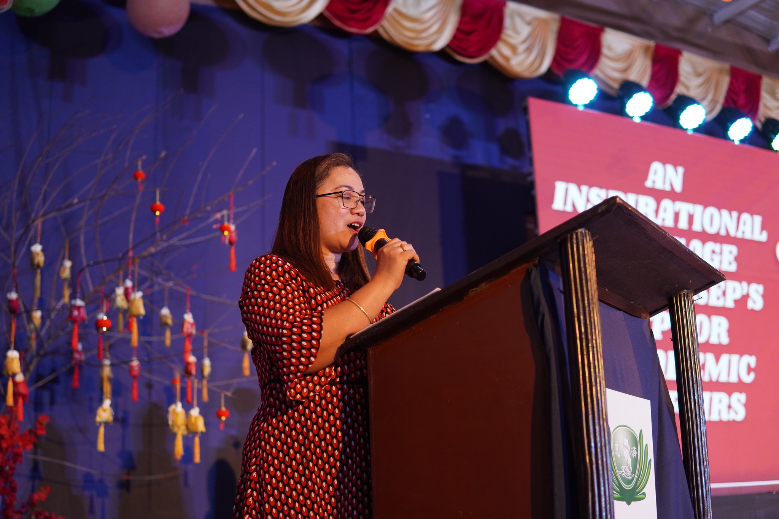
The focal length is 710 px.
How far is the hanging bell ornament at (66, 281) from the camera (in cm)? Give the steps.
Edge pixels: (66, 258), (63, 302)
True size ≈ 19.9 cm
Size in the image = √((66 - 63)² + (302 - 258)²) = 44 px
Depth = focal length × true size / size in the image = 710 × 19.9 / 44 = 321.1 cm
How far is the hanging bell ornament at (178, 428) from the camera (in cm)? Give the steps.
Edge pixels: (175, 402), (180, 458)
True size ≈ 25.7 cm
Size in the image = √((180 - 175)² + (458 - 402)²) = 56 px
Depth = focal length × true size / size in the image = 710 × 25.7 / 56 = 325.8 cm
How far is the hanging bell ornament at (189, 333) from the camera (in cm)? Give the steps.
Edge pixels: (190, 312), (185, 360)
True size ≈ 23.5 cm
Size in the image = √((190 - 185)² + (360 - 312)²) = 48 px
Depth = focal length × true size / size in the image = 710 × 23.5 / 48 = 347.6 cm
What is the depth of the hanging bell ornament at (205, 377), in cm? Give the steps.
Edge pixels: (206, 356), (206, 402)
True size ≈ 23.0 cm
Size in the image = 402 - 356 = 46 px
Depth = focal length × true size / size in the image = 710 × 23.0 / 46 = 355.0 cm
